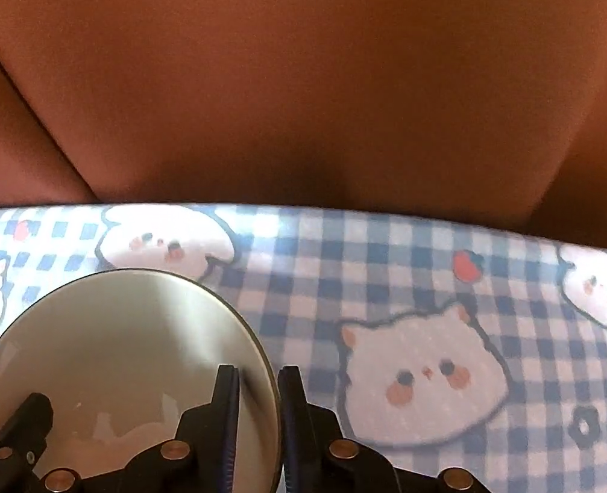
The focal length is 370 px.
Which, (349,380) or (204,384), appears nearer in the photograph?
(204,384)

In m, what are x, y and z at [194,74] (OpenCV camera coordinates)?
(-0.054, -0.092, 0.174)

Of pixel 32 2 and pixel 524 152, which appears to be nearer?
pixel 32 2

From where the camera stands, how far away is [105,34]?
0.147 meters

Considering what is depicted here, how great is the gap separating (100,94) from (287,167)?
0.404 ft

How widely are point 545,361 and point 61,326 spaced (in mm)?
262

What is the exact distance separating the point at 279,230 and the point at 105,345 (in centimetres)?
13.8

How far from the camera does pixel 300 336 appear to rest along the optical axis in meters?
0.198

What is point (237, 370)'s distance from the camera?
11.0 cm

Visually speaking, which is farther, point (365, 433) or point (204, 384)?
point (365, 433)

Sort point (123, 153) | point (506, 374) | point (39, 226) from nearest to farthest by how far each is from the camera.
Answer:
point (506, 374), point (123, 153), point (39, 226)

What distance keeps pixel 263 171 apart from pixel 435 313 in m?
0.138

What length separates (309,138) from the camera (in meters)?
0.211

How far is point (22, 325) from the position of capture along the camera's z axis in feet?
0.365

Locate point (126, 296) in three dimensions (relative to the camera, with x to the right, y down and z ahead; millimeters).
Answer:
(-66, 18, 127)

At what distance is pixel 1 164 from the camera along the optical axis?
0.669 ft

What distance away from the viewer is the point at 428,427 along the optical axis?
16.8 cm

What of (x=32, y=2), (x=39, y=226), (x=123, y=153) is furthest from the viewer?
(x=39, y=226)

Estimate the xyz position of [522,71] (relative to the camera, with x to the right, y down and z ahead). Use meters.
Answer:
(0.118, -0.094, 0.156)

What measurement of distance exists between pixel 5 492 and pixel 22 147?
8.87 inches

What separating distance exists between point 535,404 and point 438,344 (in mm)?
75

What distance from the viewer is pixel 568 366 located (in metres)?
0.187

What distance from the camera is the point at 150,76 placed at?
17.3cm
